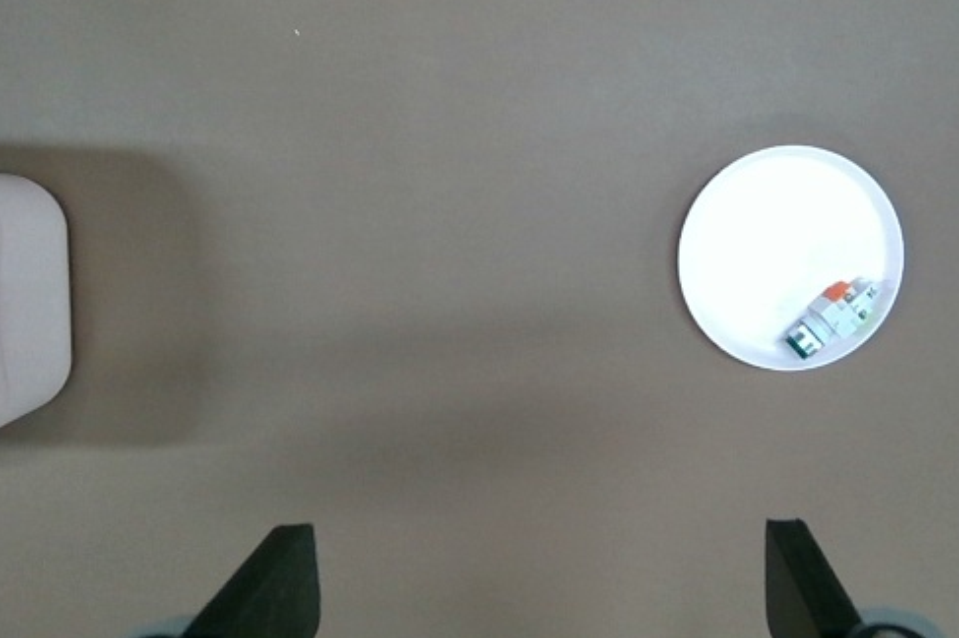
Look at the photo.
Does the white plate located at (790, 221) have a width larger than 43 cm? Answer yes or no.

no

